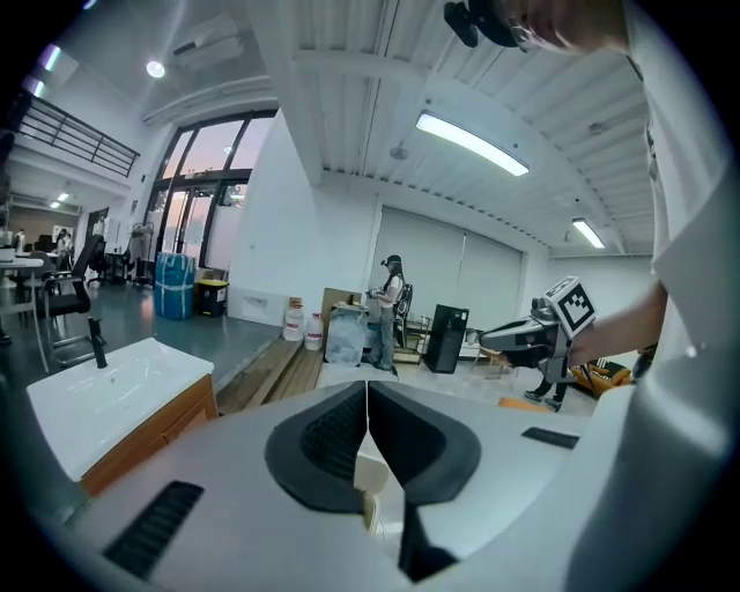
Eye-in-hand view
What is the depth value of the spot at pixel 491,165? Answer: 5.3 feet
What's the camera depth reading for the spot at pixel 274,235? Answer: 8.5 feet
What distance separates the spot at pixel 274,235 from the spot at pixel 491,165? Answer: 10.8 feet
How far does the spot at pixel 236,339 lie from the point of view of this shot? Answer: 5.8 feet
